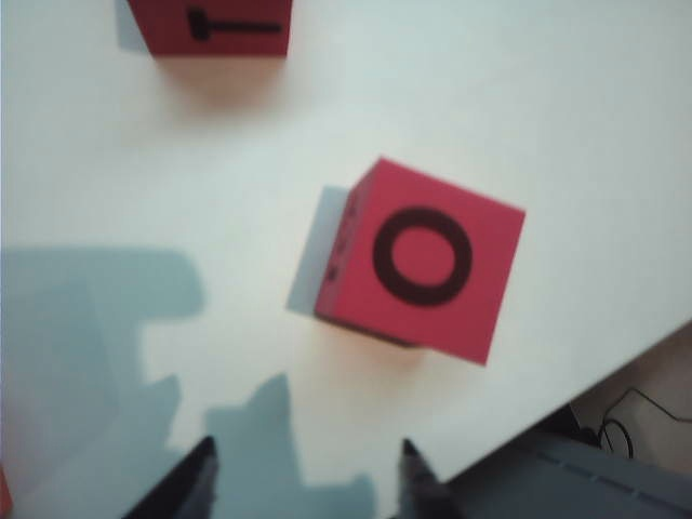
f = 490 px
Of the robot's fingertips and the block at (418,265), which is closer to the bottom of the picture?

the robot's fingertips

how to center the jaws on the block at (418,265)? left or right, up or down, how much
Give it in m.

right: 0.028 m, then up: 0.007 m

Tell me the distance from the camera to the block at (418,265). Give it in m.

0.146 m

